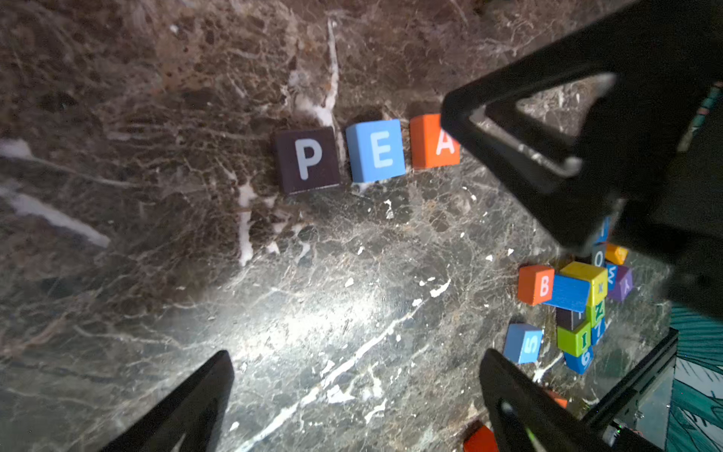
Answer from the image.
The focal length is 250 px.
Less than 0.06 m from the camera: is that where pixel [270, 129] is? no
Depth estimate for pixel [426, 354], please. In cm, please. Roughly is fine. 20 cm
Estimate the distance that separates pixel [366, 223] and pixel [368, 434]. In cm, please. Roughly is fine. 14 cm
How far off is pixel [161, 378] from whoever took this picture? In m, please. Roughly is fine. 0.12 m
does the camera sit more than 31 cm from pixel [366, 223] no
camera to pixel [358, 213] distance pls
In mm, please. 157 mm
